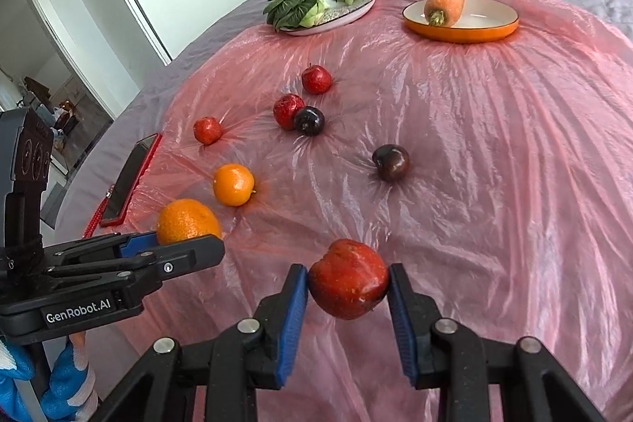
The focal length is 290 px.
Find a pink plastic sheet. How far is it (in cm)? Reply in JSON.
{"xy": [530, 215], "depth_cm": 15.8}
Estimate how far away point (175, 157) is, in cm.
30.3
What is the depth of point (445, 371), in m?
0.07
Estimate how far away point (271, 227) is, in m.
0.21
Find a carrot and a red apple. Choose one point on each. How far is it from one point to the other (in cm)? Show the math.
Carrot: pixel (444, 6), depth ≈ 29.6 cm
Red apple: pixel (348, 283), depth ≈ 10.4 cm
Gap in the image plane ≈ 30.3 cm
Depth gap = 29.6 − 10.4 = 19.2 cm
Total distance = √(gap in the image plane² + depth gap²) = √(30.3² + 19.2²) = 35.9 cm
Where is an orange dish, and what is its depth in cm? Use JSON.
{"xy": [485, 19], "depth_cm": 31.6}
